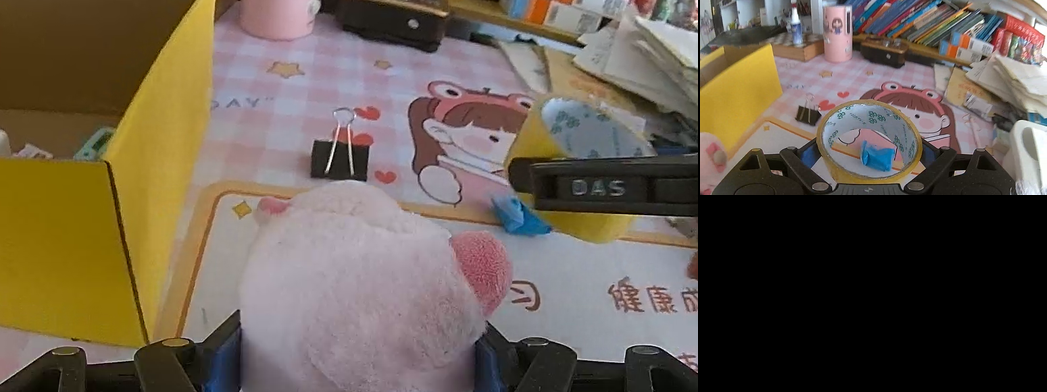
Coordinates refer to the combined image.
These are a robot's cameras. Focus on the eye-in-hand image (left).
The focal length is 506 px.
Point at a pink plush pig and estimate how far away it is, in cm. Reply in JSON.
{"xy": [363, 319], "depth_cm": 11.2}
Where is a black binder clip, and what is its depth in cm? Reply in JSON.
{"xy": [339, 157], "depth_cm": 35.8}
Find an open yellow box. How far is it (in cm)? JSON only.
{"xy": [18, 205], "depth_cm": 15.9}
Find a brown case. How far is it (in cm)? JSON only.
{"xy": [393, 12], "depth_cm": 54.5}
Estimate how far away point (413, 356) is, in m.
0.11
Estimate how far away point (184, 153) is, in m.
0.29
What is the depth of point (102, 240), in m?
0.18
